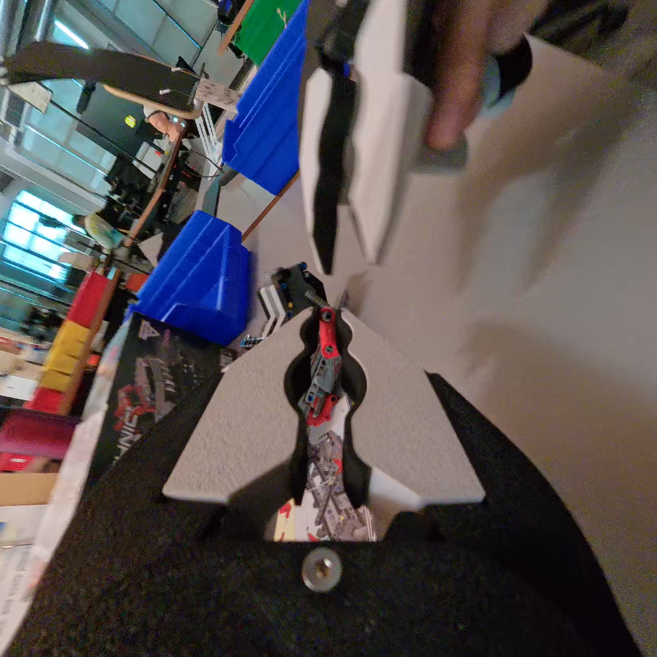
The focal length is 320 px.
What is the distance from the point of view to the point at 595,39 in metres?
1.127

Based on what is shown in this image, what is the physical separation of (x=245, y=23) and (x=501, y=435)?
1611mm

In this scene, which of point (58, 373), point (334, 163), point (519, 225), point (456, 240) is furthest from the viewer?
point (58, 373)

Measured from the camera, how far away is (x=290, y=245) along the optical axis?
1.571ft

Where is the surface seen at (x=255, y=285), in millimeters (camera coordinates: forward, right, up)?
(511, -115, 65)

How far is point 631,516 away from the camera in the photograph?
0.135 metres

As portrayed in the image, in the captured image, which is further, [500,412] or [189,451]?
[500,412]

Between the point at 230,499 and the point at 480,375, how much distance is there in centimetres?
18.4

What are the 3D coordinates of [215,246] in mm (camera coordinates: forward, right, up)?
(577, -200, 142)

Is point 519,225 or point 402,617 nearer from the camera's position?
point 402,617

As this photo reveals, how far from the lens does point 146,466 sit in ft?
0.222

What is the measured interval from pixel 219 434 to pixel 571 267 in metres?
0.214

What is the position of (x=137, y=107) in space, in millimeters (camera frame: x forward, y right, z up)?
(4984, -2843, 3258)

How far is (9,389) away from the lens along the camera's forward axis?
5.811ft

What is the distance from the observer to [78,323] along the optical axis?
175.3cm

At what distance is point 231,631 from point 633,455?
0.180 metres

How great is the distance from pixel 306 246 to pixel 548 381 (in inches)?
13.09

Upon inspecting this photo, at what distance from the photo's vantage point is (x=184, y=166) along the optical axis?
135.52 inches

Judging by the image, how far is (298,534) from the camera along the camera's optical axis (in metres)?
0.251

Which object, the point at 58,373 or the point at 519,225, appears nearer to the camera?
the point at 519,225

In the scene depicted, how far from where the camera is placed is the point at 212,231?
0.562 meters

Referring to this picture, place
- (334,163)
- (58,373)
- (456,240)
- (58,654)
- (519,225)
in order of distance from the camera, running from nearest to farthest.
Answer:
(58,654)
(334,163)
(519,225)
(456,240)
(58,373)

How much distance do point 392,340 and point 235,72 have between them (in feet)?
20.670
